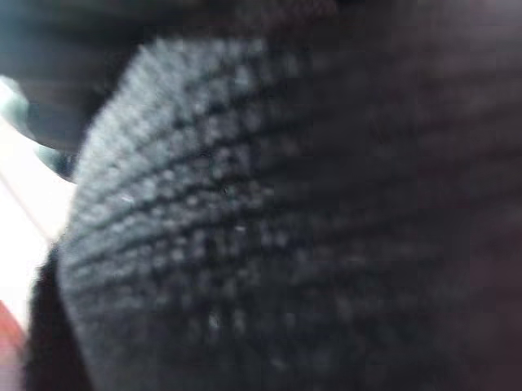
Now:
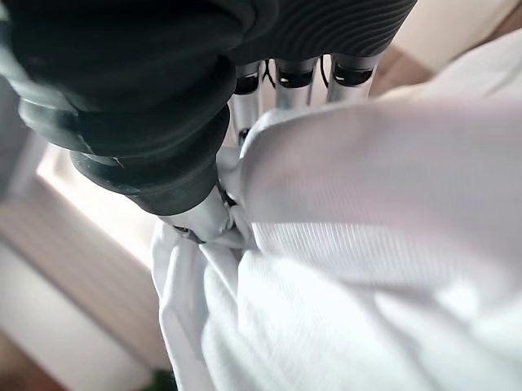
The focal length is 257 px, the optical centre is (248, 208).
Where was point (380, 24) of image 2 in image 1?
moved
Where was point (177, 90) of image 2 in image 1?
moved
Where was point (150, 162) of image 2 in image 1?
moved
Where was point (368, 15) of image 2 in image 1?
moved
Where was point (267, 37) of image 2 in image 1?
moved
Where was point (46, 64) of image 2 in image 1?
on the gripper
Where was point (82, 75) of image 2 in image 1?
on the gripper
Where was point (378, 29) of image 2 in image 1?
moved
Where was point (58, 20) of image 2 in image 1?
moved
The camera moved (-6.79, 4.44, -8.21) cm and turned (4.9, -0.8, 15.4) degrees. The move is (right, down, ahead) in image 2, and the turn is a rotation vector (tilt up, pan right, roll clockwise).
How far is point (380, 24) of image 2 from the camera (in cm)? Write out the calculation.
Match in image 1: it moved, so can't triangulate
Estimated depth ≈ 7.1 cm
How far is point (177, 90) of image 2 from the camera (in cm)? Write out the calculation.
Match in image 1: it moved, so can't triangulate
Estimated depth ≈ 5.8 cm
